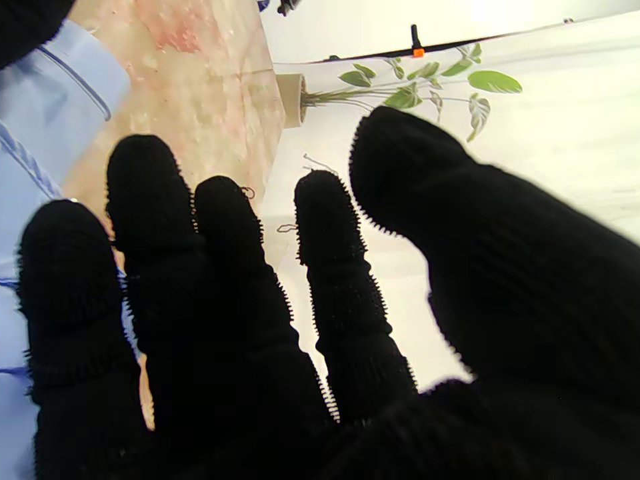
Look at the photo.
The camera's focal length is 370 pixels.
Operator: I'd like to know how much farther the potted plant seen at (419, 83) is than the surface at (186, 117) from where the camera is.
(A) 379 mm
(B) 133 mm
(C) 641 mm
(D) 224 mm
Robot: (A) 379 mm
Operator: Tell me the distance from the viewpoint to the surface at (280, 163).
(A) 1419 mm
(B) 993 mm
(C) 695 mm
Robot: (C) 695 mm
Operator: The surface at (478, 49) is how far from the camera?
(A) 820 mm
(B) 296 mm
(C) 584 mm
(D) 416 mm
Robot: (A) 820 mm
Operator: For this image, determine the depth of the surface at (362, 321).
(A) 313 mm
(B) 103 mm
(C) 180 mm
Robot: (B) 103 mm
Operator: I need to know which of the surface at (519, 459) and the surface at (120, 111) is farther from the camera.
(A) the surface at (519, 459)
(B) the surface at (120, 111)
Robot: (B) the surface at (120, 111)
